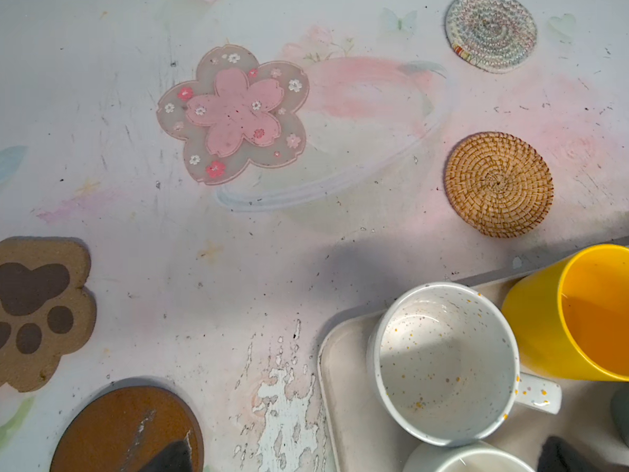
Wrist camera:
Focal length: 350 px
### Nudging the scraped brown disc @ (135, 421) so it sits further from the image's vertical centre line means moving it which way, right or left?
left

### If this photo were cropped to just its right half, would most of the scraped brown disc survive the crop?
no

